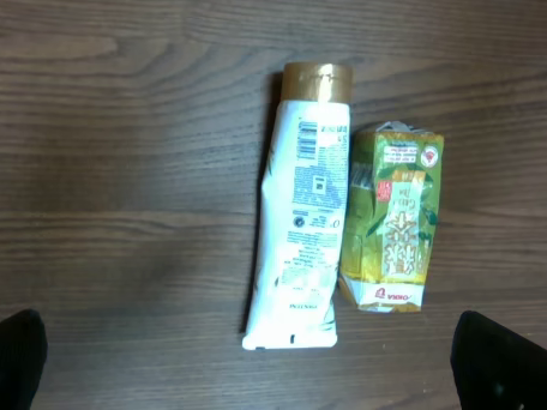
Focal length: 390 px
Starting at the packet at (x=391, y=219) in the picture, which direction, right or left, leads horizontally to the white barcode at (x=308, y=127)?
left
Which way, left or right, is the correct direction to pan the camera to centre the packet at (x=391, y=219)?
right
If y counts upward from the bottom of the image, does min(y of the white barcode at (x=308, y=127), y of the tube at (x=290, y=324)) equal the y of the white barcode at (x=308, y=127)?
no
